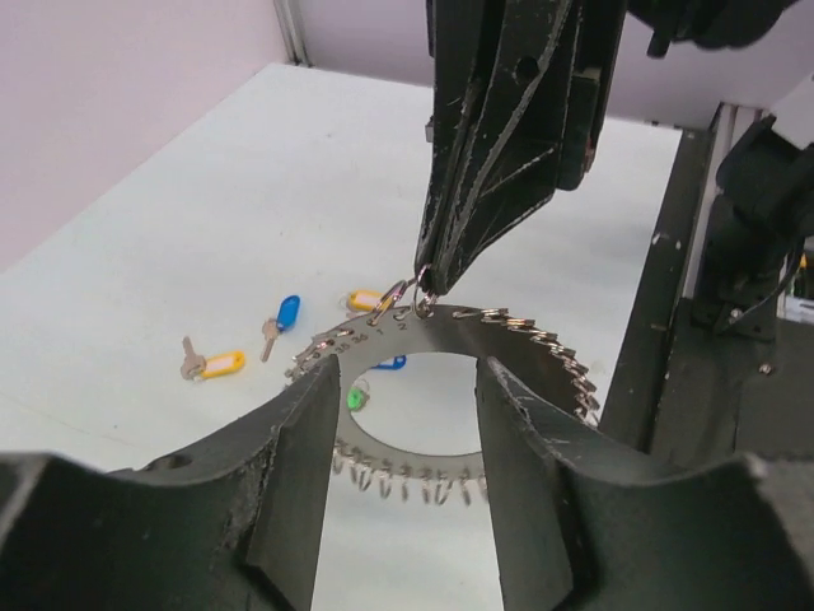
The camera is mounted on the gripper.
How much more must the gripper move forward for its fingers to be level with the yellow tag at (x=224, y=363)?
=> The yellow tag at (x=224, y=363): 18.5 cm.
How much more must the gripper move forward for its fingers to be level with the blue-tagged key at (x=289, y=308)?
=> The blue-tagged key at (x=289, y=308): 24.8 cm.
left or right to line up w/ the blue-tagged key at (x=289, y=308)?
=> Left!
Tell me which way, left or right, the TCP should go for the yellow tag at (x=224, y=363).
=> The yellow tag at (x=224, y=363)? left.
